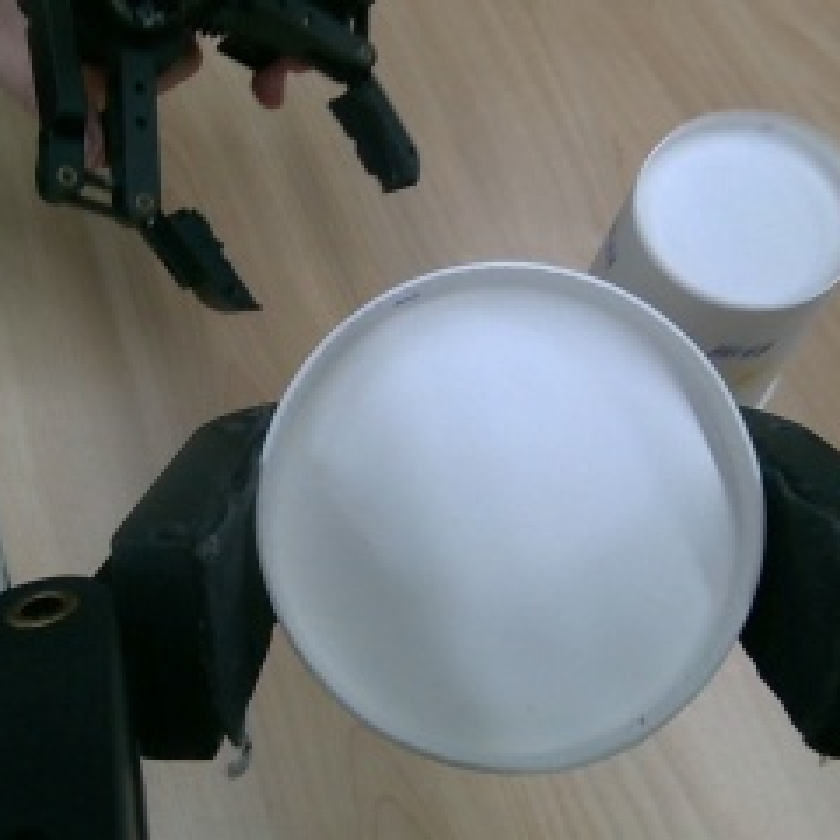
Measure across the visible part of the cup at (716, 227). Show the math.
True span ≈ 5.2 cm
Edges: (638, 178), (825, 296)
Span in the image = √((825 − 638)² + (296 − 178)²) = 221 px
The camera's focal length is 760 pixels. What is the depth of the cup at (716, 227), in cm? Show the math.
Depth = focal length × true span ÷ span in the image = 760 × 5.2 ÷ 221 = 17.9 cm
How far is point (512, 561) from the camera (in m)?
0.081
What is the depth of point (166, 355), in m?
0.370
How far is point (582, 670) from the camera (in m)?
0.078
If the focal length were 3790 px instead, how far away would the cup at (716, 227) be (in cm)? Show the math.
Depth = focal length × true span ÷ span in the image = 3790 × 5.2 ÷ 221 = 89.2 cm
